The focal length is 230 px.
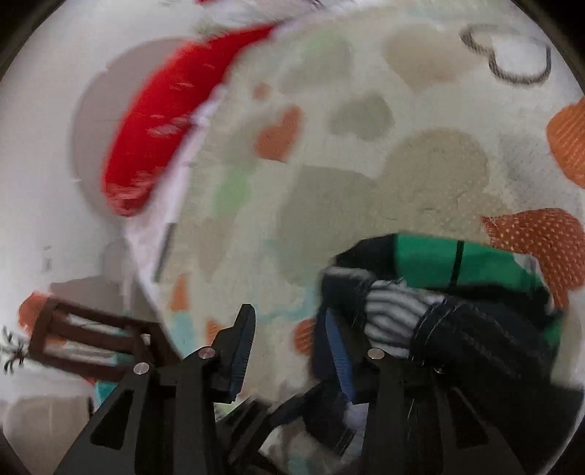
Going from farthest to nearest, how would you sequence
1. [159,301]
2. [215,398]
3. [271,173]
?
1. [159,301]
2. [271,173]
3. [215,398]

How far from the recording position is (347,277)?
12.5 cm

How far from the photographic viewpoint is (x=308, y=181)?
0.690ft

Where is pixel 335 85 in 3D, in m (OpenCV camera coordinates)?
(0.053, -0.191, 0.203)

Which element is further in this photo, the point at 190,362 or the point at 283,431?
the point at 283,431

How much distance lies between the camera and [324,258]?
18.3 centimetres

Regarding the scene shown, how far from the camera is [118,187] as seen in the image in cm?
64.1

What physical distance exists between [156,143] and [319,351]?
733 millimetres

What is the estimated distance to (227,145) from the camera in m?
0.36

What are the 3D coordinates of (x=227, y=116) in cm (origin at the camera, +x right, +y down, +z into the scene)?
(-12.4, -27.6, 38.7)

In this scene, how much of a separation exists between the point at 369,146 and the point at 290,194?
9.3 centimetres

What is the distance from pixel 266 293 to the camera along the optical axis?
0.733ft

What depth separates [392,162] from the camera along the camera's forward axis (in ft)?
0.50

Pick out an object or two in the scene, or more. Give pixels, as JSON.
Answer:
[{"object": "pants", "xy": [475, 329]}]

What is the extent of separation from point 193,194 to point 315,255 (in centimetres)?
33.6

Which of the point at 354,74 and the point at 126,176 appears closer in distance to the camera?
the point at 354,74

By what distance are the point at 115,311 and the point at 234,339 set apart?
154.2cm

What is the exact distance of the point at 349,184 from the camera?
6.97 inches
